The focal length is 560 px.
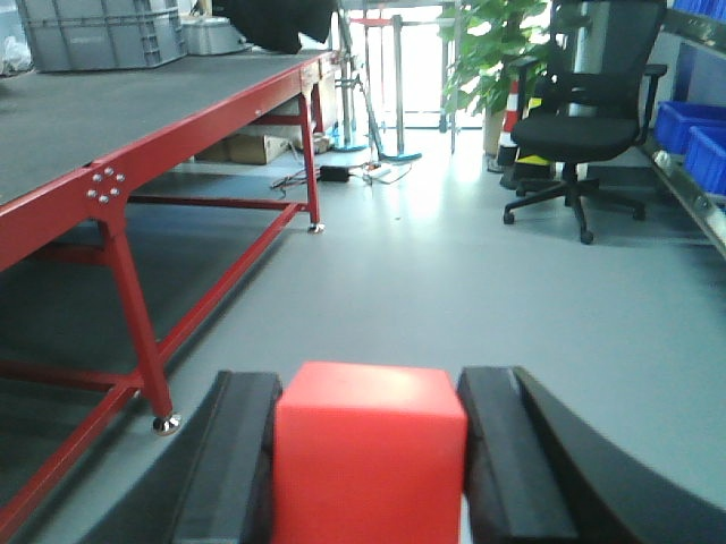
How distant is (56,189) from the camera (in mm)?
1114

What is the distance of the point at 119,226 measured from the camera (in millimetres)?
1292

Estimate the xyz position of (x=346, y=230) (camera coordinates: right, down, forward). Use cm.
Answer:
(-7.5, -10.0, 263.1)

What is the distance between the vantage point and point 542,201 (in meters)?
2.582

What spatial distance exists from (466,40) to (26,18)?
2.229 metres

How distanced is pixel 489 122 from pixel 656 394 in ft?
7.049

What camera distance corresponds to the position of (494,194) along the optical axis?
9.552 feet

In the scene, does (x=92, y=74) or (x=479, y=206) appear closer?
(x=92, y=74)

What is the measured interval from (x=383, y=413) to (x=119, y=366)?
1918mm

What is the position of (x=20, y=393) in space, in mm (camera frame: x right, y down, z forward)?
(-1037, 433, 1717)

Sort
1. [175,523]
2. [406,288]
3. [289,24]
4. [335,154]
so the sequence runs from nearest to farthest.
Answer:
[175,523]
[406,288]
[289,24]
[335,154]

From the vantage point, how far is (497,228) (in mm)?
2552

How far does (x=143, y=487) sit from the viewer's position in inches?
3.11

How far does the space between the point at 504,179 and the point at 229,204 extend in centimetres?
144.1

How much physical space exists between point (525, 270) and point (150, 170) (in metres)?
1.439

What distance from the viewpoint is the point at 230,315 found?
6.695 ft

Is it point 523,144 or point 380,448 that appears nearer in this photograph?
point 380,448

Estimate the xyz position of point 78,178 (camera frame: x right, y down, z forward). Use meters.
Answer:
(-0.588, -0.152, 1.172)

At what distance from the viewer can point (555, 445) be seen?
0.276ft

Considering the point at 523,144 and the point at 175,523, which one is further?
the point at 523,144

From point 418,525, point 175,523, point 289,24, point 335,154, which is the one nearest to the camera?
point 175,523

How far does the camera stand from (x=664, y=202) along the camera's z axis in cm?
269.6

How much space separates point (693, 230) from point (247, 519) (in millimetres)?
2744
